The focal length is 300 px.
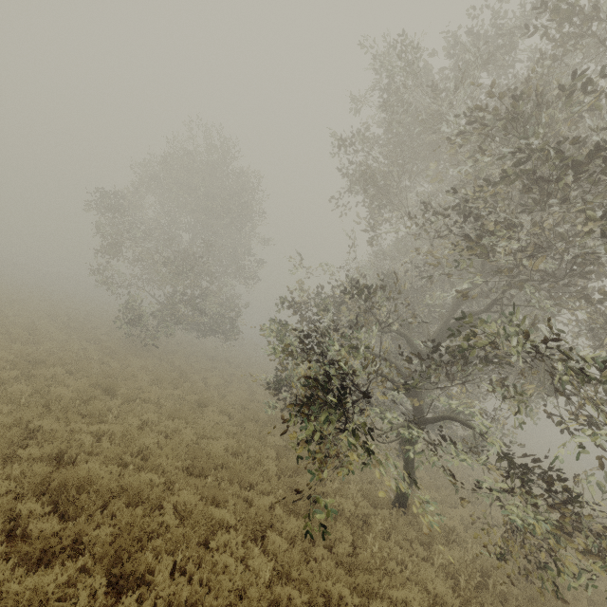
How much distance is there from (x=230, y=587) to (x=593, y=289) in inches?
479

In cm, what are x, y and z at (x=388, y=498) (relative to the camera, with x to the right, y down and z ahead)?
(282, 647, 1008)

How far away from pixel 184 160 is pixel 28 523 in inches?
894

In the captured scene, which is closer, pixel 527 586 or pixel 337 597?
pixel 337 597

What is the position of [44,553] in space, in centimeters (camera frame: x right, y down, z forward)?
(-389, 375, 455)

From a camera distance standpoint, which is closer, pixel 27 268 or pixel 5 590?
pixel 5 590

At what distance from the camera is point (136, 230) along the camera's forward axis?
21375 millimetres

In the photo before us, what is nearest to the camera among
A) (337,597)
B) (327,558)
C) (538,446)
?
(337,597)

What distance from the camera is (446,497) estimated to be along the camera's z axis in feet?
38.9

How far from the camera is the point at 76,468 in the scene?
7008mm

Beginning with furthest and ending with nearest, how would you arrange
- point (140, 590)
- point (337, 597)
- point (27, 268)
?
point (27, 268), point (337, 597), point (140, 590)

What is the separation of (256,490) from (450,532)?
594 centimetres

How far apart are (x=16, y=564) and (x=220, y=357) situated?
2408 centimetres

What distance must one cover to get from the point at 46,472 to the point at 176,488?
8.73 ft

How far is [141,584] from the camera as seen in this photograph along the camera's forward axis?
16.5 feet

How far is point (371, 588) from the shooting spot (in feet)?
19.5

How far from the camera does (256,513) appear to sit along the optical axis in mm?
7215

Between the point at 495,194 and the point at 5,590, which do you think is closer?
the point at 5,590

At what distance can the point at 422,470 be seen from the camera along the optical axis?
13797mm

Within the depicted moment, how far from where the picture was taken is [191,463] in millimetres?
8719

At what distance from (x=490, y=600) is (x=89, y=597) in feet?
27.4
